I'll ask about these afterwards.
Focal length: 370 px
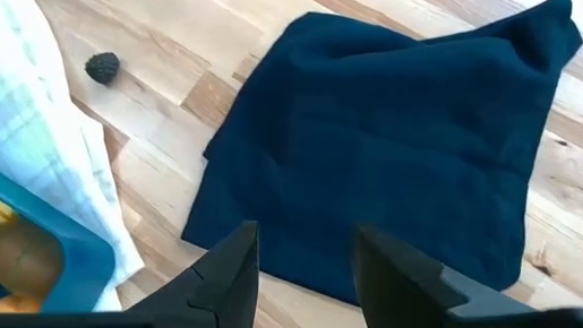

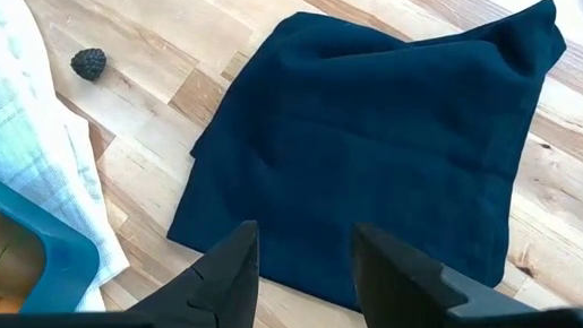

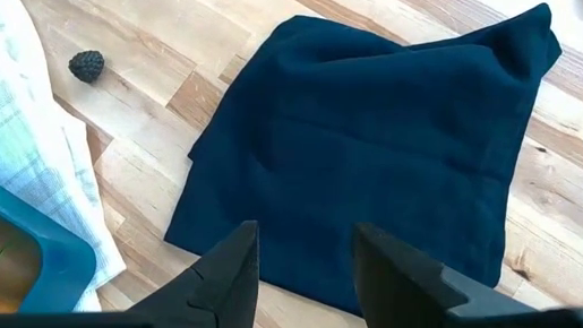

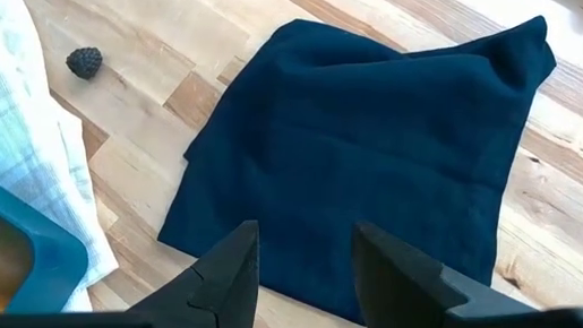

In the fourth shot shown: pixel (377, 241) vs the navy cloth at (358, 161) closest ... pixel (377, 241)
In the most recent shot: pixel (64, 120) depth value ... 282 mm
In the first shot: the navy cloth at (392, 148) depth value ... 261 mm
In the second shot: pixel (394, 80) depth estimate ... 257 mm
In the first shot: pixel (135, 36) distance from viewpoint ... 315 mm
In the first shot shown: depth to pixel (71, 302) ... 210 mm
